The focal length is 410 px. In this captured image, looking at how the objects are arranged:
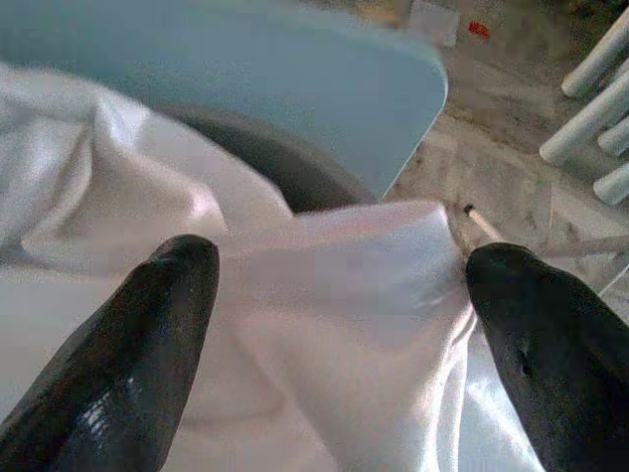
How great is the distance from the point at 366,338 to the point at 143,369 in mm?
52

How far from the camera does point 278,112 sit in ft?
0.890

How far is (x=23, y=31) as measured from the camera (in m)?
0.238

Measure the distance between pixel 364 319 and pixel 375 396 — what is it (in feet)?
0.058

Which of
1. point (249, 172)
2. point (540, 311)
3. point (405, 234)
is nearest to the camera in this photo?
point (540, 311)

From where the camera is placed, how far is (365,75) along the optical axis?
25.5 cm

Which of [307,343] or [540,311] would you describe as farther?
[307,343]

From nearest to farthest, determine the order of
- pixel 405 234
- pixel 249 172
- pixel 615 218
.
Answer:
pixel 405 234, pixel 249 172, pixel 615 218

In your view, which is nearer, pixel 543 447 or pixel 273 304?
pixel 543 447

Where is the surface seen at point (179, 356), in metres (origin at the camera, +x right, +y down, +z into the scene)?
(-0.025, 0.022, 0.076)

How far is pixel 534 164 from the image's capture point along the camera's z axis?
1.109 meters

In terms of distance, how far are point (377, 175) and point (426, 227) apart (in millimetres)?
223

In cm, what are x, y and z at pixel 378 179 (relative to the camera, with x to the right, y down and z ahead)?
(5.0, -4.4, 31.6)

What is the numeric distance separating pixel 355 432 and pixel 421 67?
0.754 feet

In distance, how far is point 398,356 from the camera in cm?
9.5

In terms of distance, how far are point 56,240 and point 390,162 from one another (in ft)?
0.741

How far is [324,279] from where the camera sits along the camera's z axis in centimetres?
9.9

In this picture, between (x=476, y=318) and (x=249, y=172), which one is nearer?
(x=476, y=318)

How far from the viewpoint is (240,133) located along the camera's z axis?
0.815 ft

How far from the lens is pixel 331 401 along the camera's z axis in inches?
3.67

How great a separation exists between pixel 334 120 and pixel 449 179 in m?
0.817

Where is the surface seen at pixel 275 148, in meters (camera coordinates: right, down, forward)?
(-0.023, -0.052, 0.245)

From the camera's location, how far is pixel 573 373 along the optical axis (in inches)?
2.48
